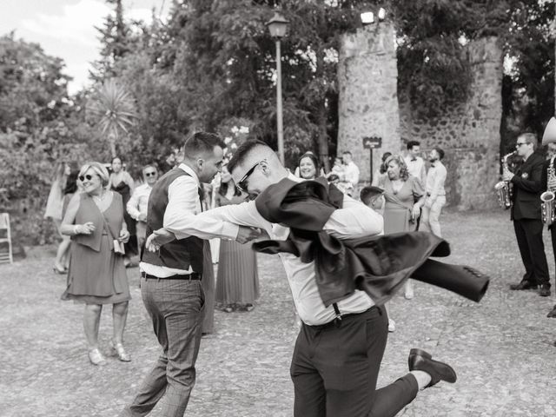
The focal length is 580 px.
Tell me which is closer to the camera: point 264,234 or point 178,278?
point 264,234

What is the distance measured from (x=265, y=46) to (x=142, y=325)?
494 inches

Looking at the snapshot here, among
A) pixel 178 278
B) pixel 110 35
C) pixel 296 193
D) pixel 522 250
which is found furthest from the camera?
pixel 110 35

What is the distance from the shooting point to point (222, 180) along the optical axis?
7441mm

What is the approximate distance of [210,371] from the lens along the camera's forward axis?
4.88 metres

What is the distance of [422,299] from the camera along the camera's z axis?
7.14m

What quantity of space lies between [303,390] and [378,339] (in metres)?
0.42

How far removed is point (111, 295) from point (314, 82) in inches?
534

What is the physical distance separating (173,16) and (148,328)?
15.9 m

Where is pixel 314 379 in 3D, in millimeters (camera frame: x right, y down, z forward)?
(164, 778, 2664)

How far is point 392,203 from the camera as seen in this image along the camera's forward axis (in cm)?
689

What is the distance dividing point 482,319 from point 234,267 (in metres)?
2.84

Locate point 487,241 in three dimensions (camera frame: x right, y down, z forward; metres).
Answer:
(4.26, 0.66, 11.87)

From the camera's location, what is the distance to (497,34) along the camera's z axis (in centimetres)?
1830

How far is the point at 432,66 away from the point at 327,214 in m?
17.6

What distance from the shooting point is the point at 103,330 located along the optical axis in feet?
20.8

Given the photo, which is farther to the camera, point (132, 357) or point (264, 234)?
point (132, 357)

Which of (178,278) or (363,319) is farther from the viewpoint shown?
(178,278)

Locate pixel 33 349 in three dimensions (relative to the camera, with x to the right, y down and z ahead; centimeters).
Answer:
(-241, 139, 576)

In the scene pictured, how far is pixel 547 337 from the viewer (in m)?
5.44

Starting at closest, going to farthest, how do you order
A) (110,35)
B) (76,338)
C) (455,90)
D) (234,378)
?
(234,378) < (76,338) < (455,90) < (110,35)

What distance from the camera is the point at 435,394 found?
415 cm

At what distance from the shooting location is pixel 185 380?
344cm
